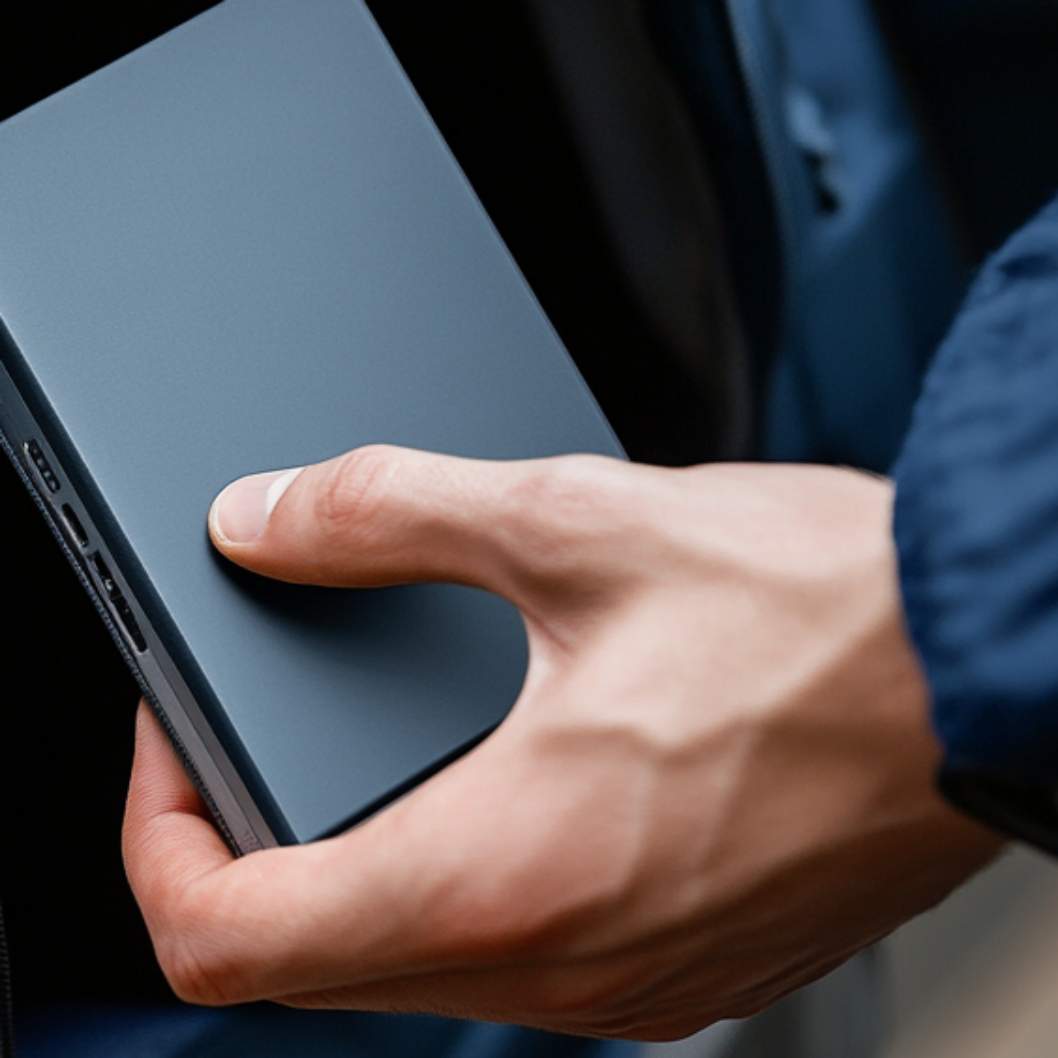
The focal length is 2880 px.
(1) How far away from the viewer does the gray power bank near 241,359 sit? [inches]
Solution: 21.8 inches
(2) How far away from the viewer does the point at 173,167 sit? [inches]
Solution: 22.0 inches
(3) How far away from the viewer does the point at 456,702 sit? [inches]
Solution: 21.4 inches
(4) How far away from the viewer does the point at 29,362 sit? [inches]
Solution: 21.1 inches
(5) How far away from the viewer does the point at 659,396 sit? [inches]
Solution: 26.9 inches
